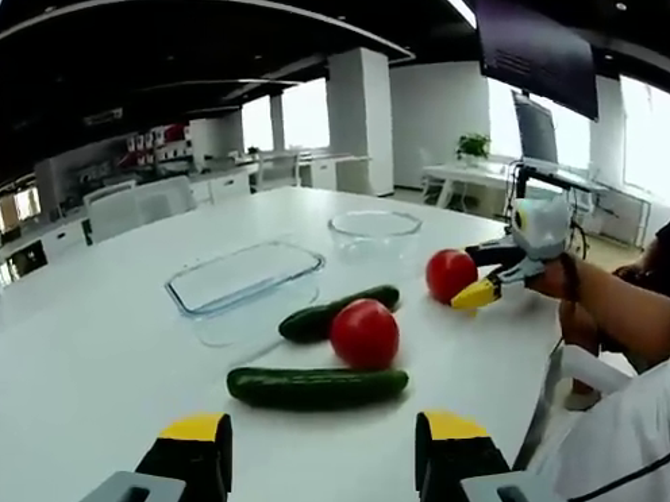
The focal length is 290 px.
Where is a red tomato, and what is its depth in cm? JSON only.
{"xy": [365, 335], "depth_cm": 24.7}
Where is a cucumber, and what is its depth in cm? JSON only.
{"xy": [293, 389], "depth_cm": 22.0}
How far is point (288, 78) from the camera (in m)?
4.988
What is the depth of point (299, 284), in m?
0.346
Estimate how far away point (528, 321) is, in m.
0.303
